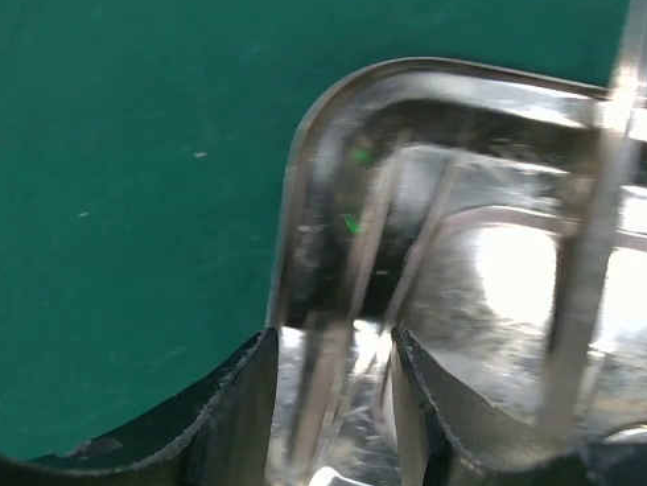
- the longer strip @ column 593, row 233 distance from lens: 13.6 centimetres
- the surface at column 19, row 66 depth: 16.1 centimetres
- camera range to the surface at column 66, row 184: 16.9 centimetres
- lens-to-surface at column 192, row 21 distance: 14.5 centimetres
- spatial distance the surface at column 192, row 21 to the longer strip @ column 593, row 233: 12.5 centimetres
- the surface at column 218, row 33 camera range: 14.4 centimetres
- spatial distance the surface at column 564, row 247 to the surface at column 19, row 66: 16.9 centimetres
